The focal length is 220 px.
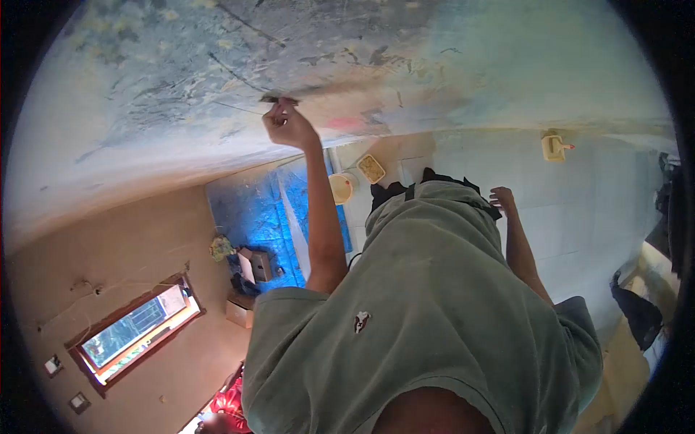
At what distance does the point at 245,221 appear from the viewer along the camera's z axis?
1.860 metres

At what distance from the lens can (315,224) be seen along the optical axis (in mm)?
407

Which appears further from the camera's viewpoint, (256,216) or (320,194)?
(256,216)

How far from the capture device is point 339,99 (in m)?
0.461

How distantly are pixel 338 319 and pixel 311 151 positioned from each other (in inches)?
12.08

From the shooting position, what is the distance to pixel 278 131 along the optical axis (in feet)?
1.259

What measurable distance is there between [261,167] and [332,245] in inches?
57.19

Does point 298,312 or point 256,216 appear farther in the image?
point 256,216

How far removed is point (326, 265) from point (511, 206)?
500 millimetres

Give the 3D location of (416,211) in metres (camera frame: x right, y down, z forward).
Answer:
(0.131, -0.019, 0.392)

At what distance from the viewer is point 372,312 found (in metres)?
0.221

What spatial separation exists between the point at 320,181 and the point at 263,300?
0.237 metres

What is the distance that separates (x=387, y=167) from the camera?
4.430ft

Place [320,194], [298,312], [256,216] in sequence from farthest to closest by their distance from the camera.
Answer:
1. [256,216]
2. [320,194]
3. [298,312]

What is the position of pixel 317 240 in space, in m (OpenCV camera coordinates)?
(-0.049, 0.034, 0.401)

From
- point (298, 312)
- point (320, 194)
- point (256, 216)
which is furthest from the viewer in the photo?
point (256, 216)

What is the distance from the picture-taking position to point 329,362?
7.04 inches

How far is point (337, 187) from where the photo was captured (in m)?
1.338

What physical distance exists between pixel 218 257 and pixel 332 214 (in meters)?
2.068

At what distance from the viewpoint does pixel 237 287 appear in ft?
7.586

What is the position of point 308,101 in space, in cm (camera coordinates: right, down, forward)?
(-7.8, -26.3, 43.1)

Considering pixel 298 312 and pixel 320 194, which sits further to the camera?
pixel 320 194

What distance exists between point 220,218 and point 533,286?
2319 mm
